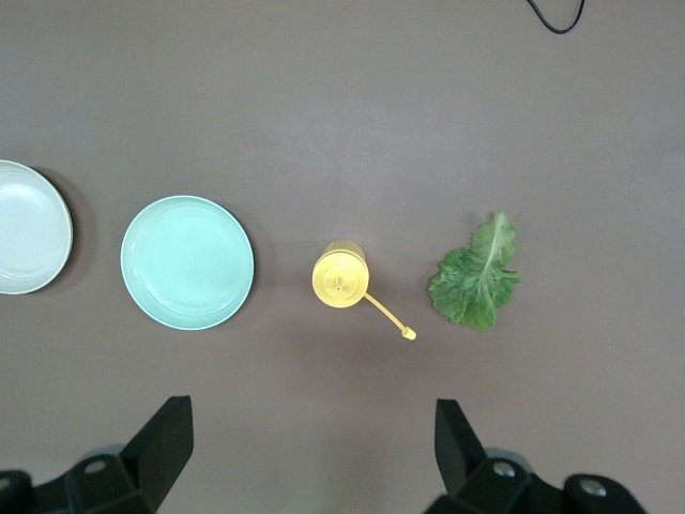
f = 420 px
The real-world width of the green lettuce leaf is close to 106mm.
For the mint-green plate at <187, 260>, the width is 199mm.
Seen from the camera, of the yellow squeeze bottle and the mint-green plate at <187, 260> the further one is the mint-green plate.
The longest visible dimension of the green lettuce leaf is 164mm.
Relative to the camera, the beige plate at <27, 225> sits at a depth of 616mm.
